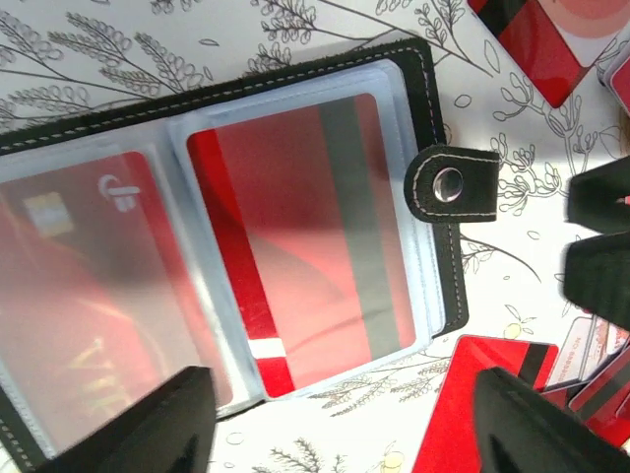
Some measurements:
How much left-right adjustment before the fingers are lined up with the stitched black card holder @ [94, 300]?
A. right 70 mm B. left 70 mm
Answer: B
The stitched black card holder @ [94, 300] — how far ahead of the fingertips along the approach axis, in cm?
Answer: 2.7 cm
